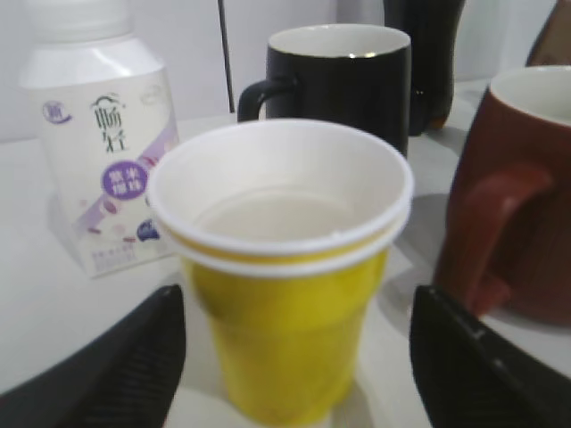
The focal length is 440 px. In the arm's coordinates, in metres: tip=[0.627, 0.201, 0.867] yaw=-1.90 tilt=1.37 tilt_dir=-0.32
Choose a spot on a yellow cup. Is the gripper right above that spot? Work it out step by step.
Yellow cup: at (285, 295)
Spot straight below the gripper: (298, 393)
Error right in the image ≈ -0.001 m
Error up in the image ≈ -0.012 m (measured in the arm's xy plane; from this camera angle, the point appears above the landing spot)
Image right, in the arm's axes = (cos(yaw), sin(yaw)) = (cos(-1.90), sin(-1.90)) = (-0.323, -0.946)
Image up, in the arm's axes = (-sin(yaw), cos(yaw)) = (0.946, -0.323)
Move = error right × image right + error up × image up = -0.001 × (-0.323, -0.946) + (-0.012) × (0.946, -0.323) = (-0.011, 0.005) m
Goal = tip + move = (0.627, 0.201) + (-0.011, 0.005) = (0.616, 0.206) m
Length of the move = √((-0.011)² + 0.005²) = 0.012 m
Lined up (within 0.02 m)? 0.012 < 0.02, so yes
